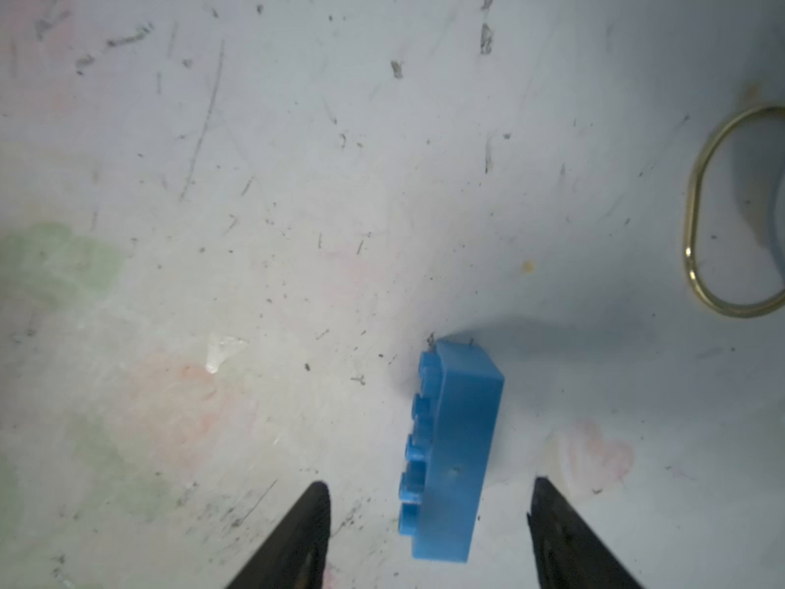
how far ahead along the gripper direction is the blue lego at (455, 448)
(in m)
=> It's 0.014 m.
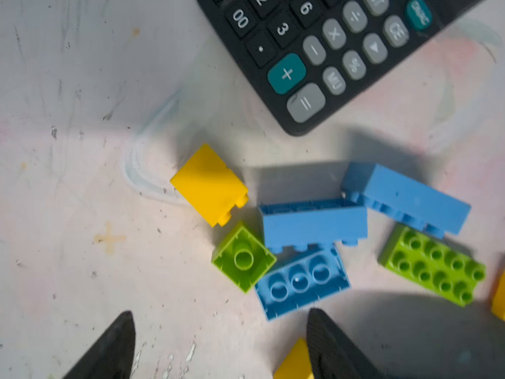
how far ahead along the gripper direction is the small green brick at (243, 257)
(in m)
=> It's 0.068 m.
